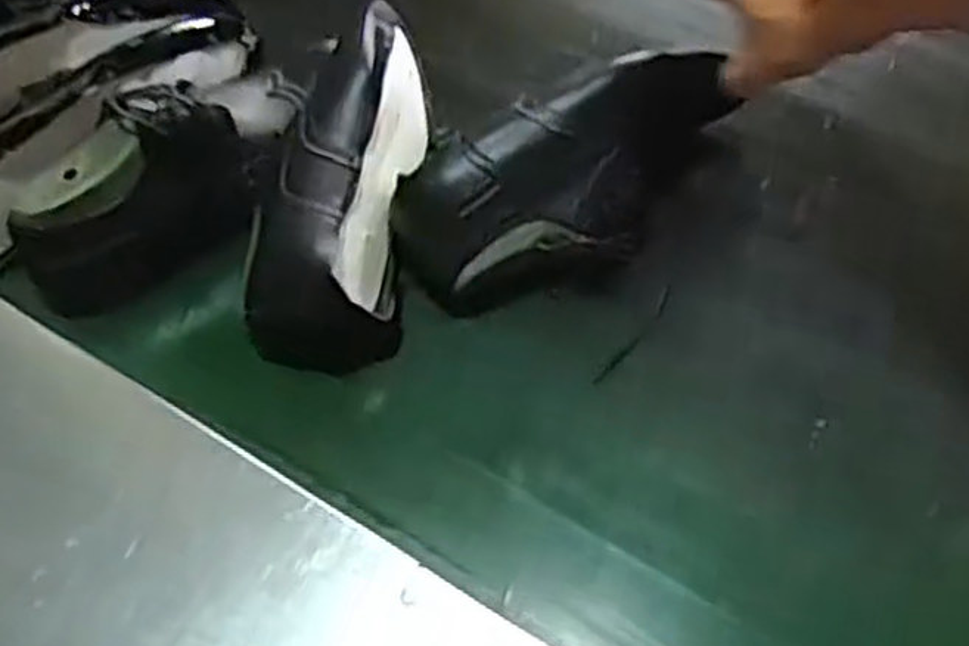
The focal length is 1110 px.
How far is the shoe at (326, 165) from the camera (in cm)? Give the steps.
Edge pixels: (370, 2), (318, 372)
True size across the line of sight ≈ 25.1 cm
Apparent size = sqrt((370 - 318)^2 + (372 - 2)^2) = 374 px
Distance from the camera = focal length * true size / apparent size = 1110 * 25.1 / 374 = 74.5 cm
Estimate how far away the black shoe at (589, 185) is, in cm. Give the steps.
Edge pixels: (400, 255), (742, 101)
True size across the line of sight ≈ 24.6 cm
Apparent size = sqrt((742 - 400)^2 + (255 - 101)^2) = 375 px
Distance from the camera = focal length * true size / apparent size = 1110 * 24.6 / 375 = 72.8 cm
